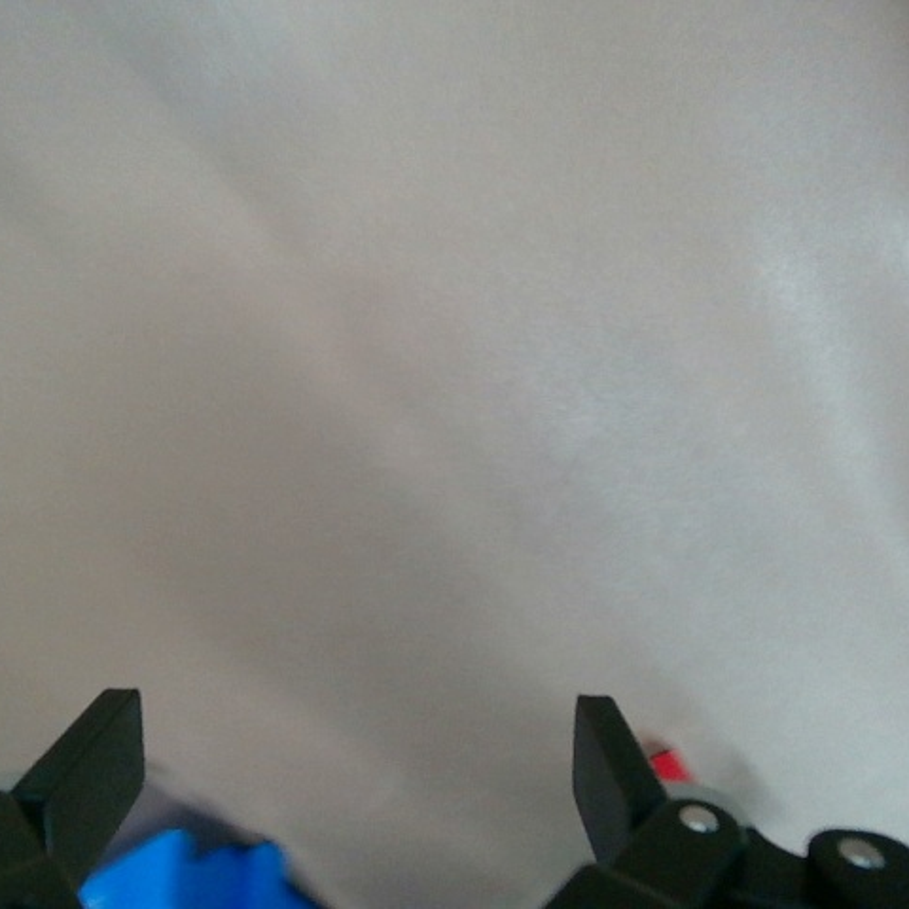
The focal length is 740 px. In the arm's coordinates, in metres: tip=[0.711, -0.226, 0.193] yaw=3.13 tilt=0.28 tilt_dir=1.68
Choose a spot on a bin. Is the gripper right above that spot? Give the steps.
Bin: pixel (192, 872)
Going straight down, the gripper lands at: (367, 455)
Gap right in the picture ≈ -0.097 m
Gap up in the picture ≈ -0.209 m
Picture right, in the arm's axes = (cos(yaw), sin(yaw)) = (cos(3.13), sin(3.13)) = (-1.000, 0.012)
Picture up, in the arm's axes = (-sin(yaw), cos(yaw)) = (-0.012, -1.000)
Move = gap right * picture right + gap up * picture up = -0.097 * (-1.000, 0.012) + (-0.209) * (-0.012, -1.000) = (0.100, 0.208) m
New position = tip + move = (0.711, -0.226) + (0.100, 0.208) = (0.811, -0.018) m
Length of the move = sqrt(0.100^2 + 0.208^2) = 0.231 m
Lined up (within 0.02 m)? 0.231 >= 0.02, so no
